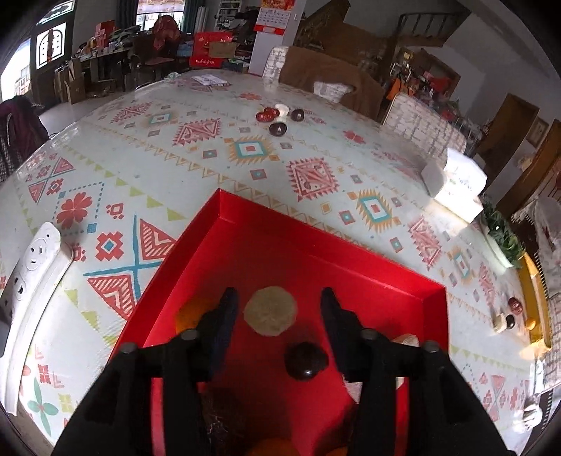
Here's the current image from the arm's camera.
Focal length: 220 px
sensor-to-spot at pixel [307, 195] distance (inches): 10
sensor-to-spot at pixel [259, 333] distance (inches): 5
sensor-to-spot at pixel [309, 254] distance (inches): 7
sensor-to-spot at pixel [356, 83] distance (inches): 24
sensor-to-spot at pixel [409, 285] distance (inches): 7
sensor-to-spot at pixel [168, 152] distance (inches): 9
depth of the spot at pixel [355, 64] (inches): 95
real distance the spot at pixel [356, 83] to the spot at pixel [309, 254] (inches): 30
